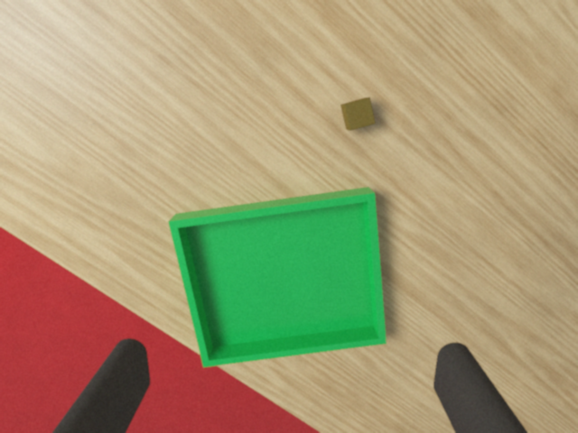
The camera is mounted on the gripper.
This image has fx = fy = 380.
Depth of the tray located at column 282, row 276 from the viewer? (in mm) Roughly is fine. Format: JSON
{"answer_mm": 402}
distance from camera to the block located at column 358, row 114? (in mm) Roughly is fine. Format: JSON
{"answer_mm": 336}
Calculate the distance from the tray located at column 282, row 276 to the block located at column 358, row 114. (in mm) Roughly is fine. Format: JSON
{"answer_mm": 180}
